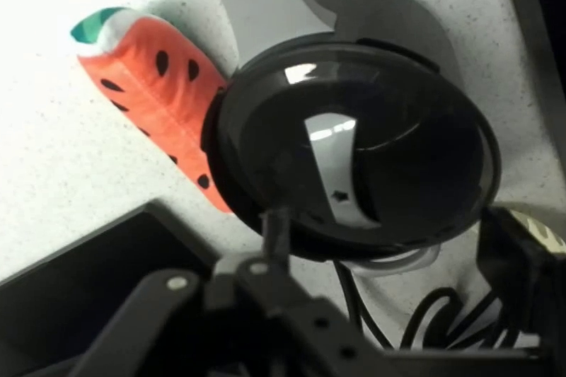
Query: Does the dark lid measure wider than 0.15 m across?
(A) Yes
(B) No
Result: (B)
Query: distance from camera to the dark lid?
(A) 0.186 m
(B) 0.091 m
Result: (A)
